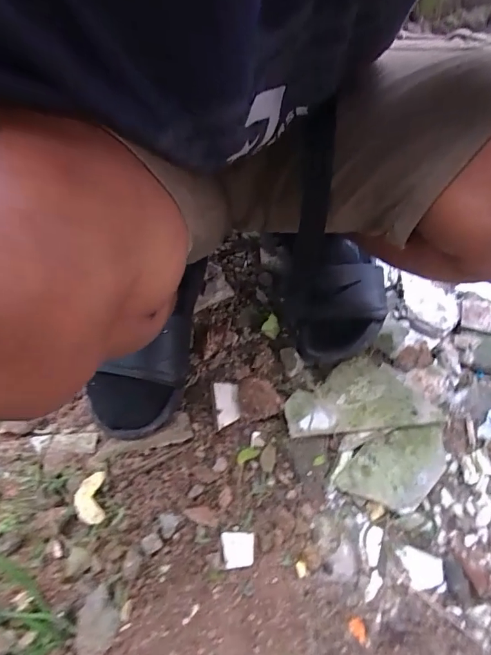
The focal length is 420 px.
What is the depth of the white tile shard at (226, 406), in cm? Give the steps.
Edge pixels: (221, 382), (226, 427)
True size ≈ 5.6 cm
Size in the image = √((226 − 221)² + (427 − 382)²) = 45 px
Depth = focal length × true size / size in the image = 420 × 5.6 / 45 = 52.3 cm
